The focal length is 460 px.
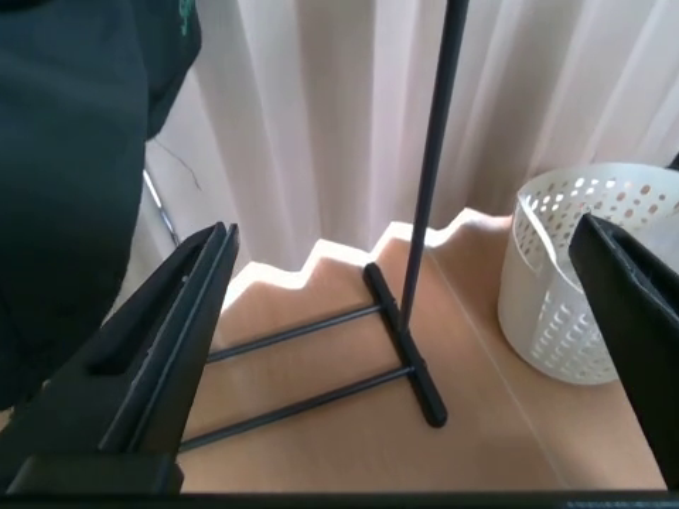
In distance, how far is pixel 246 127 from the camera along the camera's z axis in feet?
2.584

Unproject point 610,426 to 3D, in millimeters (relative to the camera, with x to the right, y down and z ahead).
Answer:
(542, 344, 891)

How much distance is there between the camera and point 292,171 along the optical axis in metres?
0.904

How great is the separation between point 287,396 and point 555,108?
84.1cm

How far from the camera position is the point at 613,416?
2.961 ft

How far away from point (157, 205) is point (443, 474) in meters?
0.708

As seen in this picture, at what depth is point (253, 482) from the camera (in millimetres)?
867

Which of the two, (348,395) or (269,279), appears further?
(269,279)

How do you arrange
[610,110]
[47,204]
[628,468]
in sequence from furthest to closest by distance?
[610,110] → [628,468] → [47,204]

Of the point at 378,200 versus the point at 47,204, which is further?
the point at 378,200

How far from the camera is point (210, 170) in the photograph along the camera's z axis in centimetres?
86.1

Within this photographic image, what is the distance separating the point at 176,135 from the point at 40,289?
47.8 centimetres

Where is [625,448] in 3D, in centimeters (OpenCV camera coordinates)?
(55.6, 37.8, 86.1)

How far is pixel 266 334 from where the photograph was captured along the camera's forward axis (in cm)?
106.2

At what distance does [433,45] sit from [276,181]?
1.231 feet

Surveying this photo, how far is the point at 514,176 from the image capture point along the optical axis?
3.703 feet

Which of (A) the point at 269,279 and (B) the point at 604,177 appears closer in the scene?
(B) the point at 604,177

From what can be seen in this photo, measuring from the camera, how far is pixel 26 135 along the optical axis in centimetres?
31.3

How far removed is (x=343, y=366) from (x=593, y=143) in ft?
2.738

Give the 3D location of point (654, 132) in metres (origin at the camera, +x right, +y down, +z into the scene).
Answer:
(0.842, -0.328, 1.182)

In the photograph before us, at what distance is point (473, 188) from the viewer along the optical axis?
1.149 m

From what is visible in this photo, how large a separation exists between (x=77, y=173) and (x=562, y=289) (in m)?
0.675

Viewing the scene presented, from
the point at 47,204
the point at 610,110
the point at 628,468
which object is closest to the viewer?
the point at 47,204
